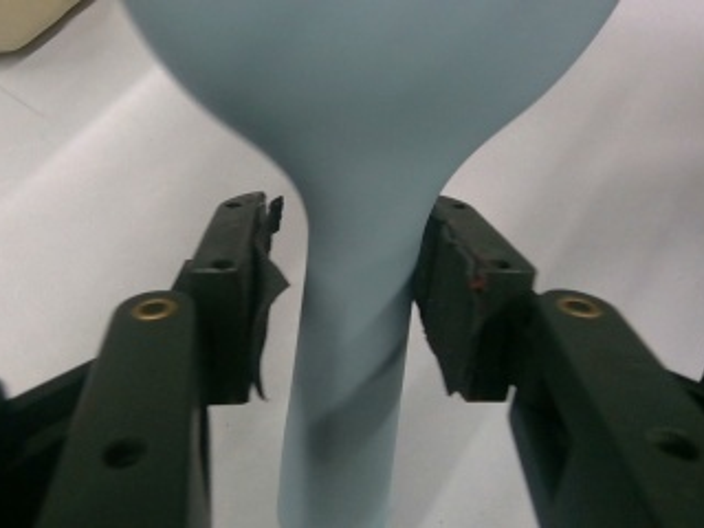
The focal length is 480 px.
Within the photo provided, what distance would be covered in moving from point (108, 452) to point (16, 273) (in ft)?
0.513

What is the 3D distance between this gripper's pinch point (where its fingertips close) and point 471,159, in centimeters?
12.3

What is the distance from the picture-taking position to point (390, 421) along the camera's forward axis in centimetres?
11.3

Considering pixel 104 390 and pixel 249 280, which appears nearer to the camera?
pixel 104 390

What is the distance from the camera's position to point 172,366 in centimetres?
6.3

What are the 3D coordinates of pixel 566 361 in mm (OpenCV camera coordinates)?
(29, 14, 68)

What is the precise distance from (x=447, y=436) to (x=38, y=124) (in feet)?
0.676

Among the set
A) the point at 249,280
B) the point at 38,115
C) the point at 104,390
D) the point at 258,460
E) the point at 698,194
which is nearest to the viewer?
the point at 104,390

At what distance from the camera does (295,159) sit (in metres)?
0.083

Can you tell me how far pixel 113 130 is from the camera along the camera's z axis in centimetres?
19.5

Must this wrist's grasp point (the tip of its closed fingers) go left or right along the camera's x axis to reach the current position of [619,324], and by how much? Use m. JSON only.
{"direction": "right", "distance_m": 0.044}

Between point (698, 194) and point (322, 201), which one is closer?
point (322, 201)

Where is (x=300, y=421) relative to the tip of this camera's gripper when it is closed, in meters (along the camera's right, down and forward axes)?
(-0.009, 0.041, 0.003)

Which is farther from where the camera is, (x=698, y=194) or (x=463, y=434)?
(x=698, y=194)

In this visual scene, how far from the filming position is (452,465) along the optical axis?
0.539ft

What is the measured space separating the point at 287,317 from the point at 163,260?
0.172 feet

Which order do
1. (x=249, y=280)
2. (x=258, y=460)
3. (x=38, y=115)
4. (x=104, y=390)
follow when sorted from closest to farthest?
(x=104, y=390), (x=249, y=280), (x=258, y=460), (x=38, y=115)

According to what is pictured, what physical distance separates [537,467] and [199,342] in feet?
0.180

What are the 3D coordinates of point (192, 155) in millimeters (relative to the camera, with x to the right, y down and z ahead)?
(-67, -46, 196)

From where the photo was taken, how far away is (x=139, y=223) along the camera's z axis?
0.182m

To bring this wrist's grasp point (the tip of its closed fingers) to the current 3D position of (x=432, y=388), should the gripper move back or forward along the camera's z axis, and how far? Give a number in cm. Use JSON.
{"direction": "forward", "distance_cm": 6.5}

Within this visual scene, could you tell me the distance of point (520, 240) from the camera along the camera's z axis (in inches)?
7.81

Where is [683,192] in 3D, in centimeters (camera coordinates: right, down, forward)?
(14.3, -3.1, 21.6)

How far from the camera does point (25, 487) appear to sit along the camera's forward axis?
2.29 inches

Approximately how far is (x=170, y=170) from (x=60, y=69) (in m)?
0.075

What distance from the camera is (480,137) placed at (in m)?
0.085
